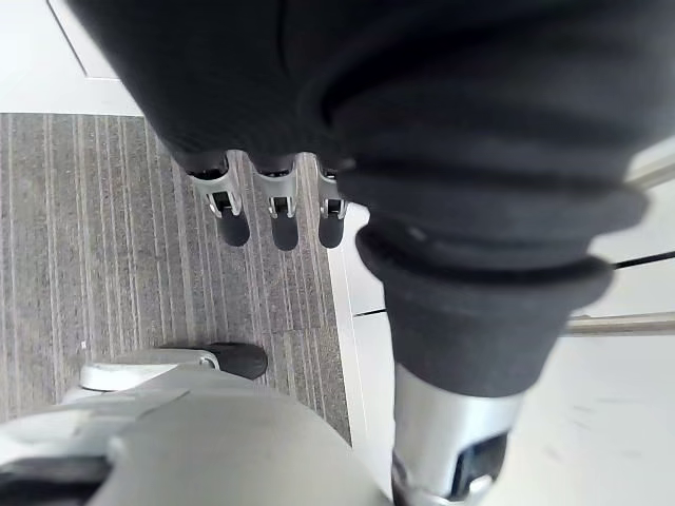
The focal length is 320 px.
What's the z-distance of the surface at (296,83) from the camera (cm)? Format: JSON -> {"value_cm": 6.1}
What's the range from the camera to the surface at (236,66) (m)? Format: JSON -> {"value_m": 0.060}
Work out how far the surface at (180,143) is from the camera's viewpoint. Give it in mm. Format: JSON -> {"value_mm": 95}
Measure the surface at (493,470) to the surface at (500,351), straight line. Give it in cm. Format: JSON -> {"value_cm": 4.1}
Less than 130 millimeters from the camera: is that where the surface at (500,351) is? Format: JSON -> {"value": true}
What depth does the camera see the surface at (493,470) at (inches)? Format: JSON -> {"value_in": 3.3}
